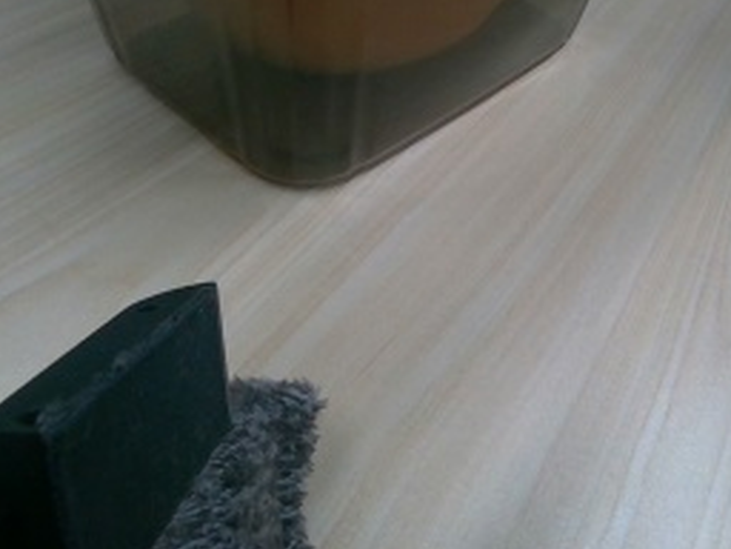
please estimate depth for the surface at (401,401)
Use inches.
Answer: 7 inches
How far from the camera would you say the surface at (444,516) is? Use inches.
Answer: 6 inches
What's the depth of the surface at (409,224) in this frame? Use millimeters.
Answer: 222 millimeters
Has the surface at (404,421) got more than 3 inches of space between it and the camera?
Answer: yes
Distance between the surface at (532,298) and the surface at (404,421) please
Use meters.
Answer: 0.06 meters
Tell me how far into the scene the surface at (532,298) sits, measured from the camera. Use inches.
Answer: 8 inches
